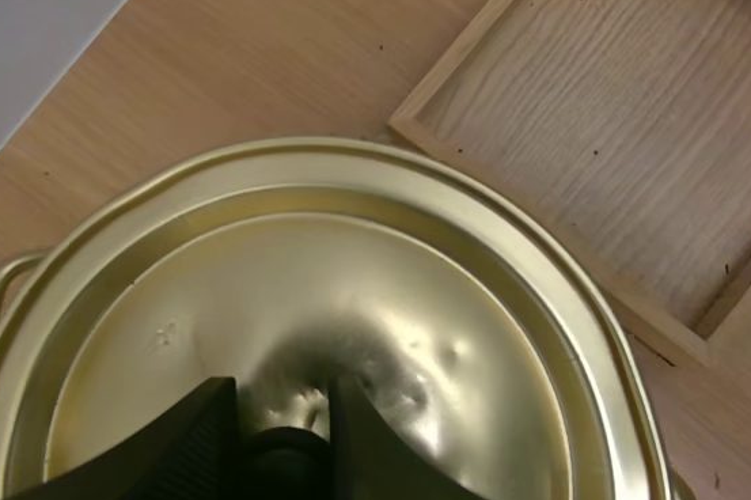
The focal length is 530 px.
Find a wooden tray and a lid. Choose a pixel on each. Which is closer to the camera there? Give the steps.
Wooden tray: at (599, 93), depth ≈ 23.0 cm
Lid: at (280, 265), depth ≈ 14.2 cm
Depths: 14.2 < 23.0
Closer: lid
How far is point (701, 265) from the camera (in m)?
0.219
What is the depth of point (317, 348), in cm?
14.0
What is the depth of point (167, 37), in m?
0.257
